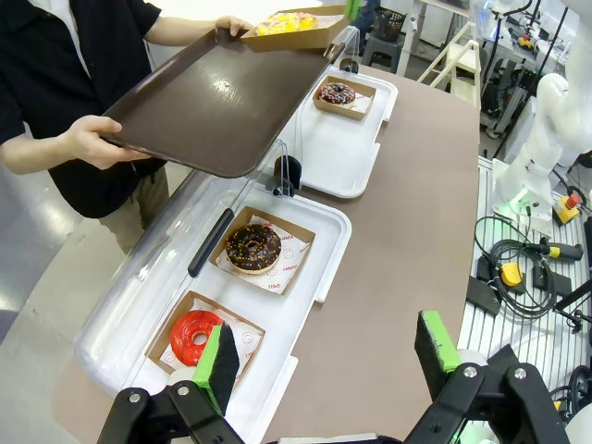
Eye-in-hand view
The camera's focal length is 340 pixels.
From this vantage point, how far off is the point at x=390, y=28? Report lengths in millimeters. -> 2027mm
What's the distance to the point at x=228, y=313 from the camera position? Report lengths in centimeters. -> 50.0cm
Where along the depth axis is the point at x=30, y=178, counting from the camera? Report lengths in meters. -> 1.818m
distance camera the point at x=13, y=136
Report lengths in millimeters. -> 419mm
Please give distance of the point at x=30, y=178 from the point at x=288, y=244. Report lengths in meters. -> 2.250m
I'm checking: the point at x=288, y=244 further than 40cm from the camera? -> yes
